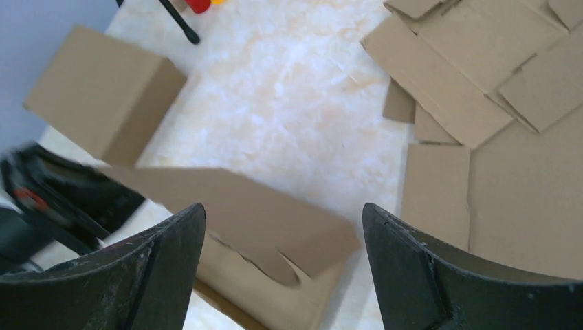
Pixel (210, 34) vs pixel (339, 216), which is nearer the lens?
Pixel (339, 216).
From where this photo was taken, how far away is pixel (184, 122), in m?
Roughly 0.481 m.
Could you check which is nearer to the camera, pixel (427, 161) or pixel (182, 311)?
Pixel (182, 311).
